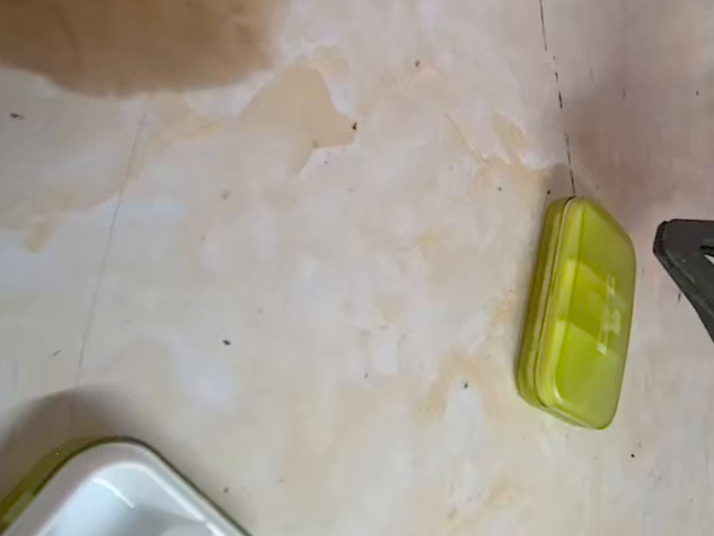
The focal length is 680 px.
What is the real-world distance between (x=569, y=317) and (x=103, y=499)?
0.643 feet

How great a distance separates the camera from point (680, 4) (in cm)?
45.4

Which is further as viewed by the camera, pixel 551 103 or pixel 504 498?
pixel 551 103

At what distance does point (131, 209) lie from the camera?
0.619 feet

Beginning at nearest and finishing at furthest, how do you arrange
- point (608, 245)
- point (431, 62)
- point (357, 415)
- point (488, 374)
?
1. point (357, 415)
2. point (431, 62)
3. point (488, 374)
4. point (608, 245)

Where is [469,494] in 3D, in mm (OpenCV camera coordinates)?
(47, 86, 276)

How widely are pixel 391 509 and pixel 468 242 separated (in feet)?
0.327

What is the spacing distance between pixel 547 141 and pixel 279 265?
164mm

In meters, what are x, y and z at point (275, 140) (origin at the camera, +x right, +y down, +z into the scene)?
(-0.022, -0.036, 0.217)

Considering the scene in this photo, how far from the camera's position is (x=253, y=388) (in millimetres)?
210

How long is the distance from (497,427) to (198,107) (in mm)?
170

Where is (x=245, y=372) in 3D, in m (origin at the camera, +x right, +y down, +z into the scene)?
(-0.028, 0.027, 0.209)

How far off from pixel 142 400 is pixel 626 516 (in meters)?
0.296

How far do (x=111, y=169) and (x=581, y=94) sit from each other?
0.810 ft

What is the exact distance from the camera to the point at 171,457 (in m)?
0.193

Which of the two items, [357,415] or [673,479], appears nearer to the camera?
[357,415]

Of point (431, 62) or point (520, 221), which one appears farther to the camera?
point (520, 221)

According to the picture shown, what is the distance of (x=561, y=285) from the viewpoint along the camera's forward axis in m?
0.296

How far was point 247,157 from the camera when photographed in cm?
21.1

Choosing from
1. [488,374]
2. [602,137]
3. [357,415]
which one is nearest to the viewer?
[357,415]

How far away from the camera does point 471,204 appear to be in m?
0.280

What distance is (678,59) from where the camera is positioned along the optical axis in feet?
1.483

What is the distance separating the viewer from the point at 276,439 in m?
0.215
